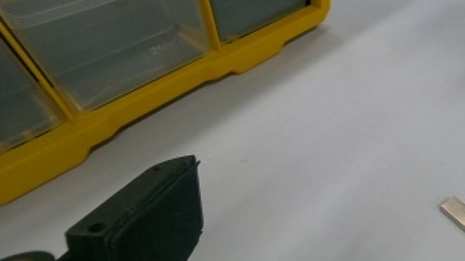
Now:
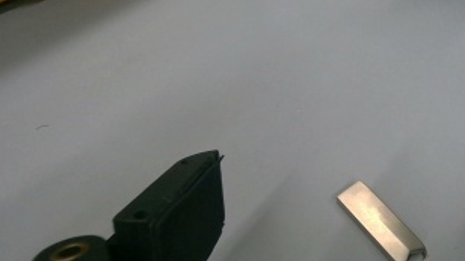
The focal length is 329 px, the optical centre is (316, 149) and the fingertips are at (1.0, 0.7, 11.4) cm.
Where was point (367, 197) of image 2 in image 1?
[461, 206]
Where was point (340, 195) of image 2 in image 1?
[442, 205]
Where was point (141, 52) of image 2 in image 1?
[292, 114]
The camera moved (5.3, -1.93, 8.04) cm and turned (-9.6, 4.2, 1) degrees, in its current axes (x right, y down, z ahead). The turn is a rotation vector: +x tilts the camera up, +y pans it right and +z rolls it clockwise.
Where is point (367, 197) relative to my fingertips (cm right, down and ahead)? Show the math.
In image 1: (461, 206)
Lens distortion: small
With the camera's turn undone = (461, 206) rotated by (9.6, -4.2, -1) degrees = (432, 147)
Parallax in x = 432 - 367 = 65 px
Pixels from centre = 432 - 316 = 116 px
Depth = (focal length × move right - pixels from centre × move ahead) / parallax = (329 × 5.3 - 116 × 8.04) / 65 = (1743.7 - 932.64) / 65 = 811.06 / 65 = 12.5 cm
Right of the camera = (x - centre x) × depth / focal length = (367 - 316) × 12.5 / 329 = 1.9 cm
Down from the camera = (y - centre y) × depth / focal length = (197 - 149) × 12.5 / 329 = 1.8 cm
Offset = (right, down, depth) - fingertips = (1.9, 1.8, 12.5) - (1.0, 0.7, 11.4) = (0.9, 1.1, 1.1) cm
Between the fingers? maybe
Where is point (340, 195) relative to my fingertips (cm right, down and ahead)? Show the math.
In image 1: (442, 205)
Lens distortion: small
With the camera's turn undone = (442, 205) rotated by (9.6, -4.2, -1) degrees = (414, 147)
Parallax in x = 414 - 340 = 74 px
Pixels from centre = 414 - 316 = 98 px
Depth = (focal length × move right - pixels from centre × move ahead) / parallax = (329 × 5.3 - 98 × 8.04) / 74 = (1743.7 - 787.92) / 74 = 955.78 / 74 = 12.9 cm
Right of the camera = (x - centre x) × depth / focal length = (340 - 316) × 12.9 / 329 = 0.9 cm
Down from the camera = (y - centre y) × depth / focal length = (195 - 149) × 12.9 / 329 = 1.8 cm
Offset = (right, down, depth) - fingertips = (0.9, 1.8, 12.9) - (1.0, 0.7, 11.4) = (-0.1, 1.1, 1.5) cm
Between the fingers? maybe
